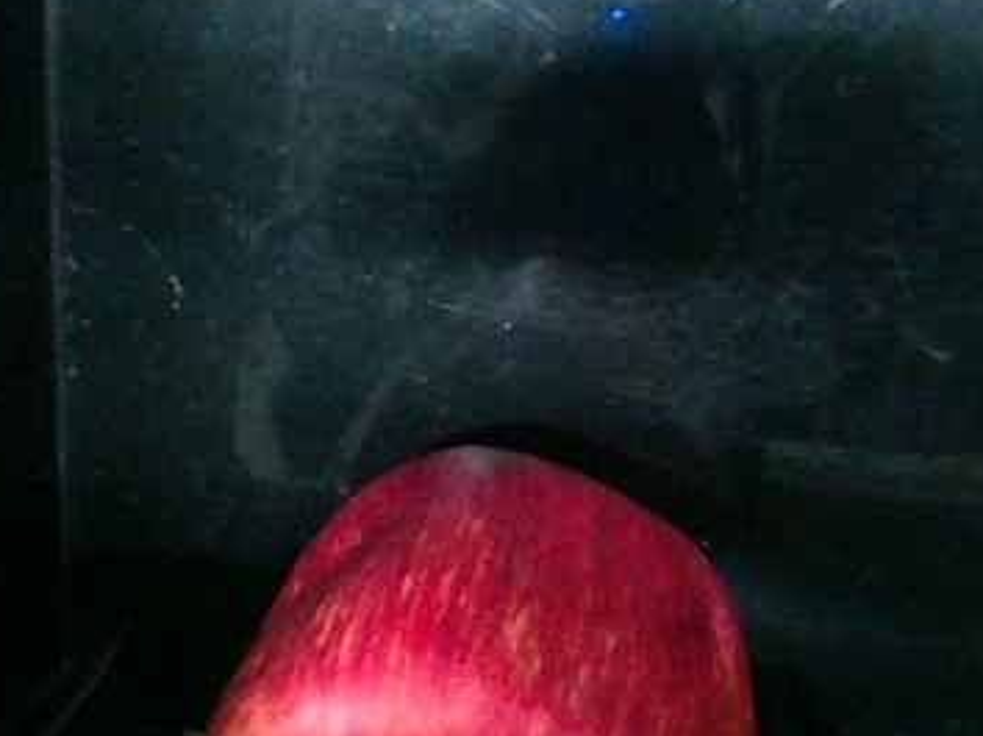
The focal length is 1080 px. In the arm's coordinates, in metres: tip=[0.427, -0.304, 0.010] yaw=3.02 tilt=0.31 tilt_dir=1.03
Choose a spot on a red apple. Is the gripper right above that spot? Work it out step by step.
Red apple: pixel (481, 706)
Where the gripper would land: (453, 626)
Offset right in the image ≈ 0.015 m
Offset up in the image ≈ 0.037 m, after correcting for the viewing angle (in raw pixels, the point is below the landing spot)
Image right, in the arm's axes = (cos(yaw), sin(yaw)) = (cos(3.02), sin(3.02)) = (-0.993, 0.121)
Image up, in the arm's axes = (-sin(yaw), cos(yaw)) = (-0.121, -0.993)
Move = offset right × image right + offset up × image up = 0.015 × (-0.993, 0.121) + 0.037 × (-0.121, -0.993) = (-0.019, -0.035) m
Target = tip + move = (0.427, -0.304) + (-0.019, -0.035) = (0.408, -0.339) m
Distance to move = √((-0.019)² + (-0.035)²) = 0.040 m
Lined up (within 0.02 m)? 0.040 ≥ 0.02, so no
